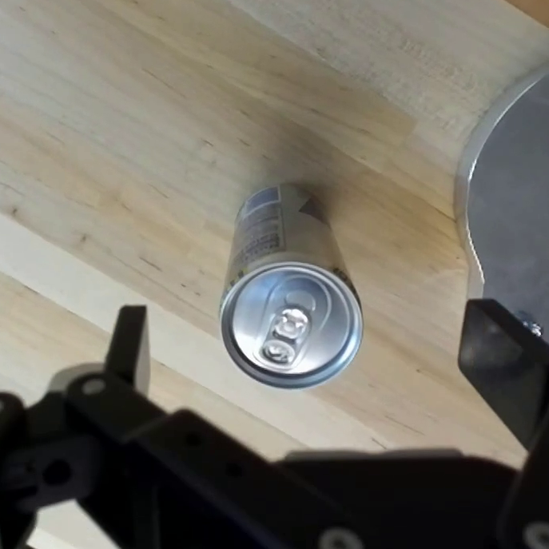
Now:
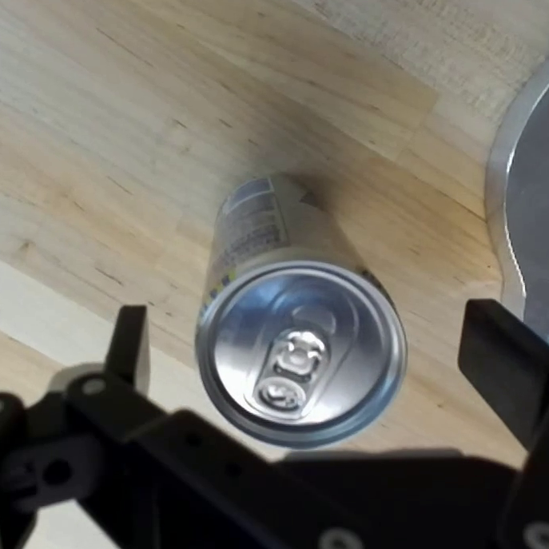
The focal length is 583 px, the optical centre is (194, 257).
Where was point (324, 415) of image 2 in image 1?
[307, 366]
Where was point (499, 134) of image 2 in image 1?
[465, 152]
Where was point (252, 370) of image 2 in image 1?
[258, 335]
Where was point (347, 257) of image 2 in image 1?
[326, 260]
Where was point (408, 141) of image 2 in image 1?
[392, 157]
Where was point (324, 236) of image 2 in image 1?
[312, 241]
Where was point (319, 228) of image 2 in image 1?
[309, 235]
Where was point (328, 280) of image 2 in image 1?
[311, 275]
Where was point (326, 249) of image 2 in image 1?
[311, 253]
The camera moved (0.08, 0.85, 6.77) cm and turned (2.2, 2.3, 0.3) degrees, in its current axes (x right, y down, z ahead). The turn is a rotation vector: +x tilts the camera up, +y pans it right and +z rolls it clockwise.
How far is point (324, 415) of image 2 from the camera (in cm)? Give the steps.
Match in image 1: (307, 366)
Lens distortion: small
Without the rotation = (307, 366) rotated by (-2.2, -2.3, -0.3) degrees = (284, 388)
Shift in x = 284 - 324 = -40 px
Pixels from centre = 284 - 194 = 90 px
Depth = (focal length * move right - pixels from centre * move ahead) / shift = (583 * 0.08 - 90 * 6.77) / (-40) = (46.64 - 609.3) / (-40) = -562.66 / (-40) = 14.1 cm
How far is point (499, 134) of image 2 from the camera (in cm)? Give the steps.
Match in image 1: (465, 152)
Lens distortion: small
Without the rotation = (465, 152) rotated by (-2.2, -2.3, -0.3) degrees = (435, 175)
Shift in x = 435 - 499 = -64 px
Pixels from centre = 435 - 194 = 241 px
Depth = (focal length * move right - pixels from centre * move ahead) / shift = (583 * 0.08 - 241 * 6.77) / (-64) = (46.64 - 1631.57) / (-64) = -1584.93 / (-64) = 24.8 cm
